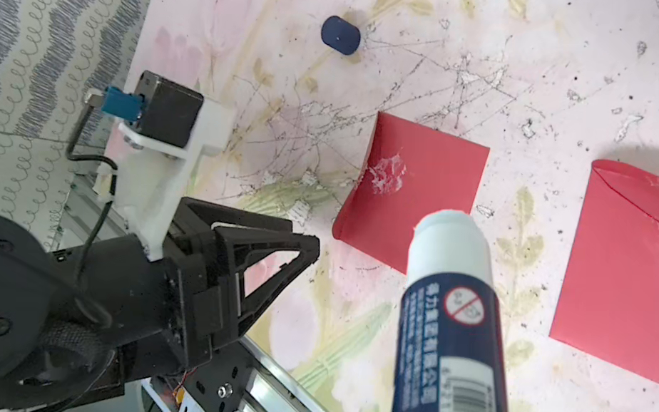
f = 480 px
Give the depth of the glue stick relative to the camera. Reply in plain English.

Maybe 3.7 in.

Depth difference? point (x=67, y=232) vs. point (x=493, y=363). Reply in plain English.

25.5 in farther.

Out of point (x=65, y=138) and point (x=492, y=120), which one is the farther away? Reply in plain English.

I think point (x=65, y=138).

